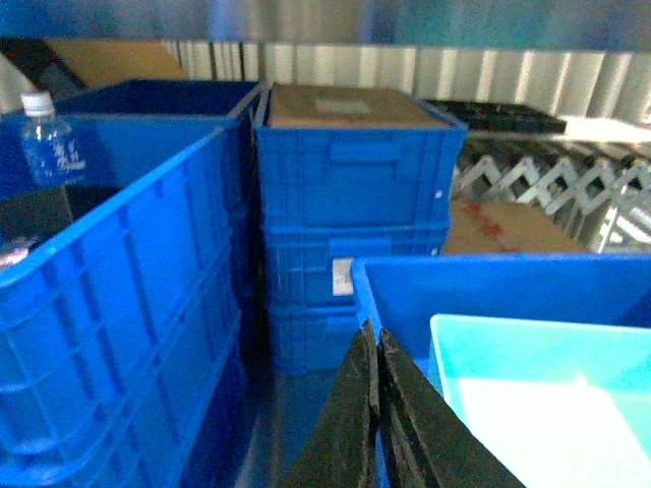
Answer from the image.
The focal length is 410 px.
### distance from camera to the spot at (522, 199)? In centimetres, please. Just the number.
116.4

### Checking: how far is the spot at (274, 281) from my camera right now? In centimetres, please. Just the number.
69.3

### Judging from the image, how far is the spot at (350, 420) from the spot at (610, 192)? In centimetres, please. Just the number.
135.2

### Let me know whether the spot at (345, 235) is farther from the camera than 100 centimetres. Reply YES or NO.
NO

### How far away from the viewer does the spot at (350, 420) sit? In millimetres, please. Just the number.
71

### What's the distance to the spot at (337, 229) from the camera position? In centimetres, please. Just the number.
65.6

